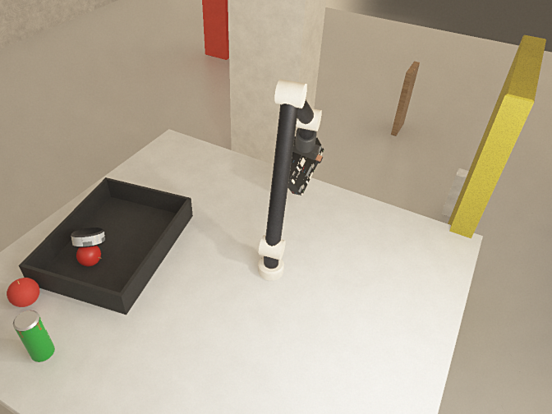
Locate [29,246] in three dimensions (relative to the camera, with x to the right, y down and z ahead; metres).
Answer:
(-0.720, 0.114, 1.316)

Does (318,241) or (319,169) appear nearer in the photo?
(318,241)

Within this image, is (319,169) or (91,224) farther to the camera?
(319,169)

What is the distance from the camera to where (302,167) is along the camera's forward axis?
1385 mm

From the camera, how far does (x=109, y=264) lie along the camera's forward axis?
1275mm

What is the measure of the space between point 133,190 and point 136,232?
151 millimetres

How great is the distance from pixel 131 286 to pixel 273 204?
0.41 m

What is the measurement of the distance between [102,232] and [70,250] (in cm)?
14.9

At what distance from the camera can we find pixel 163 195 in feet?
4.63

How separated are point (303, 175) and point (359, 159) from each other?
152.8 cm

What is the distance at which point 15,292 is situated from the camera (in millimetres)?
1113

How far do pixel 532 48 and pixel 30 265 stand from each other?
1.55 m

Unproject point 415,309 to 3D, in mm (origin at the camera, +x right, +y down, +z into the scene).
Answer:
(367, 270, 1214)

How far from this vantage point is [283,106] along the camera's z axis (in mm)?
1016

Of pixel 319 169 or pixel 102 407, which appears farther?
pixel 319 169

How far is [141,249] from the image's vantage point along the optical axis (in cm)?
132.4

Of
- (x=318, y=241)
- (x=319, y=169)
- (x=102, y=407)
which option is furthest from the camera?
(x=319, y=169)

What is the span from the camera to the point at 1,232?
7.331 ft

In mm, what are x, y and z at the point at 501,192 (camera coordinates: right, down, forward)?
(1299, -83, 2663)

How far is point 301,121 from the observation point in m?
1.15

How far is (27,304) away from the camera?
1.13 meters

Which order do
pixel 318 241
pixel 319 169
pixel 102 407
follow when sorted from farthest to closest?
pixel 319 169 → pixel 318 241 → pixel 102 407

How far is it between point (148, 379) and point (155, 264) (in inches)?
12.87
